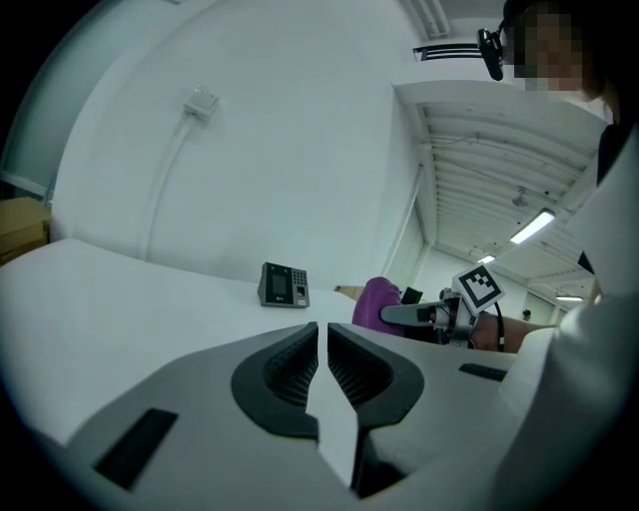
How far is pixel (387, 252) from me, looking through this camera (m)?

about 1.810 m

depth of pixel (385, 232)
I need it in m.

about 1.540 m

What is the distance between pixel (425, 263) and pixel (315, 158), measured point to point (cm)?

about 612.1 cm

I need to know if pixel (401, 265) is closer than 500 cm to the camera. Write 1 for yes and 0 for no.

1

